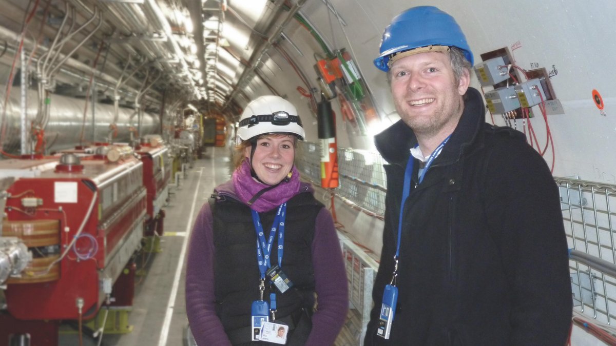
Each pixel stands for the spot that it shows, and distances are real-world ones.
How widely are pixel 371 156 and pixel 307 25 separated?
1348mm

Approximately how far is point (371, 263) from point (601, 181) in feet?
4.20

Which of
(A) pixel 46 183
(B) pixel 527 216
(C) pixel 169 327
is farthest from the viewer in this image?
(C) pixel 169 327

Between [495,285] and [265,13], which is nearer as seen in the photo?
[495,285]

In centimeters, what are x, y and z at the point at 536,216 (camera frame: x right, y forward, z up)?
(50, 120, -9)

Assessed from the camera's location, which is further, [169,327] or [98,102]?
[98,102]

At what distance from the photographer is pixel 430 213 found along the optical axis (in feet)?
4.70

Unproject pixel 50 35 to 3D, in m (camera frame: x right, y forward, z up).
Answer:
(-2.69, 5.78, 1.44)

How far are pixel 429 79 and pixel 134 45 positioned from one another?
7076 millimetres

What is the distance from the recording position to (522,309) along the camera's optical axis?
1224mm

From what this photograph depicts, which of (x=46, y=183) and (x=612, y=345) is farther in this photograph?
(x=46, y=183)

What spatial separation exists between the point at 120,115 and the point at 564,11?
28.1 feet

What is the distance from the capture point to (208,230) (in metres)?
1.91

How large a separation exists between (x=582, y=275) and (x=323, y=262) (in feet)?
3.03

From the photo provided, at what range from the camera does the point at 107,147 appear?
17.6ft

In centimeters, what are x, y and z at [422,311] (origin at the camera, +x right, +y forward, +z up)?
(30, 144, -36)

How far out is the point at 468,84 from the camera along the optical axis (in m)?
1.56

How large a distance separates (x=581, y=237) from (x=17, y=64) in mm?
4576

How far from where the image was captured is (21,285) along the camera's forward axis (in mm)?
3602

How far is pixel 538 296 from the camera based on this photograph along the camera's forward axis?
3.90 ft

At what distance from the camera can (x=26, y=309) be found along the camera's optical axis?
361cm

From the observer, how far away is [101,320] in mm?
4949

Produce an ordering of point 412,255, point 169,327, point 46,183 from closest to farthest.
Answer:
point 412,255 < point 46,183 < point 169,327
